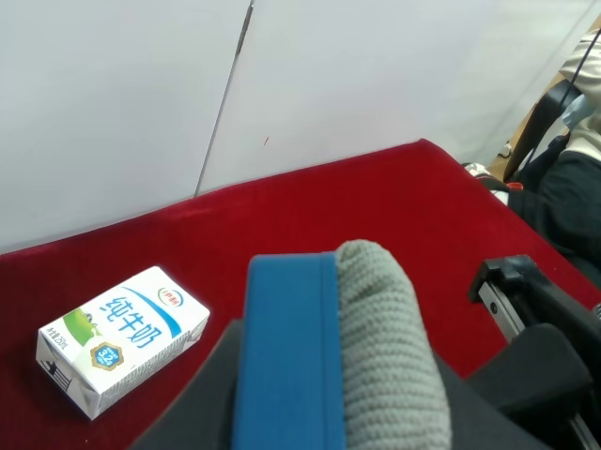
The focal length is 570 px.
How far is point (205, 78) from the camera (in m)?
0.509
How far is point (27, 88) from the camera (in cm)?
40.4
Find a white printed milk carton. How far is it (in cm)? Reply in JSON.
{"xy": [99, 351], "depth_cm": 39.2}
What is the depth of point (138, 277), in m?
0.450
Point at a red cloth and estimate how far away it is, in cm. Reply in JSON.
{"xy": [406, 197], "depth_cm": 74.8}
